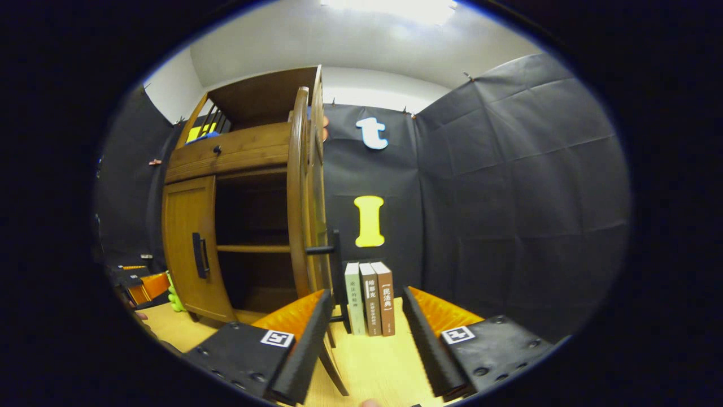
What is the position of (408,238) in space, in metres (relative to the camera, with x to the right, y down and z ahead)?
(0.270, 0.202, 1.031)

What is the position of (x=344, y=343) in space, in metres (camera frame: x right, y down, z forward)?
(-0.056, 0.474, 0.409)

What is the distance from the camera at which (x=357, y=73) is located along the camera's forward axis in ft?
4.49

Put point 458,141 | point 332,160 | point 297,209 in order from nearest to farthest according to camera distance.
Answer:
point 297,209, point 458,141, point 332,160

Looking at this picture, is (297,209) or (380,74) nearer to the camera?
(297,209)

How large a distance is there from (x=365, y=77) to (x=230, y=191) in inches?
66.99

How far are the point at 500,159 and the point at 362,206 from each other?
76.2 cm

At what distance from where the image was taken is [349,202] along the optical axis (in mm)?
998

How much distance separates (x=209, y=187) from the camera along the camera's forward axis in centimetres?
37.3

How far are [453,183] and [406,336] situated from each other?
0.82 m

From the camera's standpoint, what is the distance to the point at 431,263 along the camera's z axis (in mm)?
961

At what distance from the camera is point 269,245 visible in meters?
0.45

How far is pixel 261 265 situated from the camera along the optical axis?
27.14 inches

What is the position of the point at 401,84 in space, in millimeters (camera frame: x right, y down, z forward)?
(398, -1451, 1433)

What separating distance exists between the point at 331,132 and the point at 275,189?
1.994ft

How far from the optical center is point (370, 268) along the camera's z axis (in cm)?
51.9

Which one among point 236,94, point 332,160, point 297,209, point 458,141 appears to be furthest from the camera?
point 332,160

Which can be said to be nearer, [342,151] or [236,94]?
[236,94]

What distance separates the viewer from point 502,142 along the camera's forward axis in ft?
1.86

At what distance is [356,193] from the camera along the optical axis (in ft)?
3.32

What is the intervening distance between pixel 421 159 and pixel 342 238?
0.75 metres

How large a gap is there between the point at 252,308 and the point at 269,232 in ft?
1.23

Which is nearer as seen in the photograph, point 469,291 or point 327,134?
point 469,291
